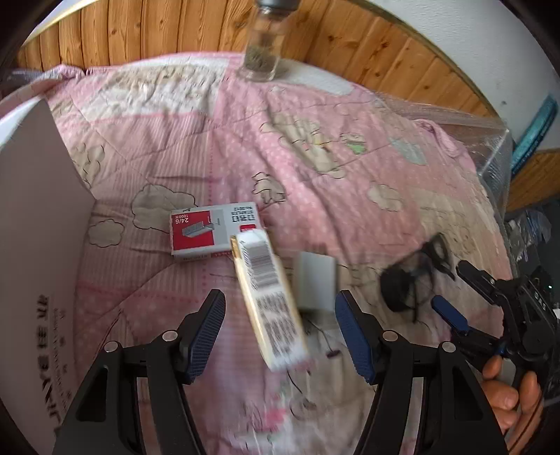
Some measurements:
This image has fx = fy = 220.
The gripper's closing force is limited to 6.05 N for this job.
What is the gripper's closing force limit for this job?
The closing force limit is 6.05 N.
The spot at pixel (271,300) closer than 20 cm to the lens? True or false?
True
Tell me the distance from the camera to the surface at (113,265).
13.0 cm
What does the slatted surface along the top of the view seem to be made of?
It seems to be made of wood.
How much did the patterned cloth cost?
Can't tell from the photo.
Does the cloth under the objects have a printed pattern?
Yes, it does.
